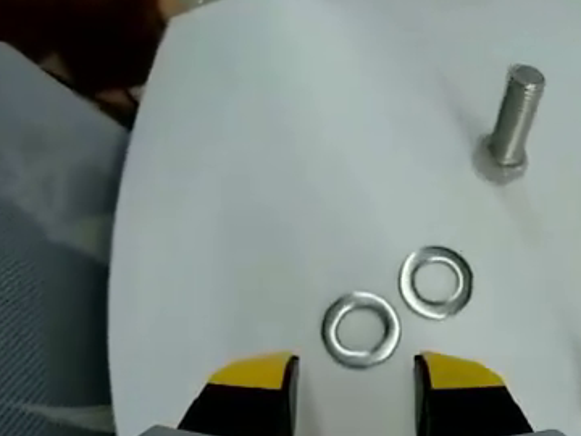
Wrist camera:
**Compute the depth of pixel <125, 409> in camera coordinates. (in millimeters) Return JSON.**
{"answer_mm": 154}

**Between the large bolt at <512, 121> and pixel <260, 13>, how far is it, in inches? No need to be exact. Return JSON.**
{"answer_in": 13}

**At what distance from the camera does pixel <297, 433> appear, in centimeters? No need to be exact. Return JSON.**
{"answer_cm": 13}

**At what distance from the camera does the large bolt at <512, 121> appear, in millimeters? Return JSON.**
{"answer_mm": 138}

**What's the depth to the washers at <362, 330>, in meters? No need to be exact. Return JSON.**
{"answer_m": 0.15}

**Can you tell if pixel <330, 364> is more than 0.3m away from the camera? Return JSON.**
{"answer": false}

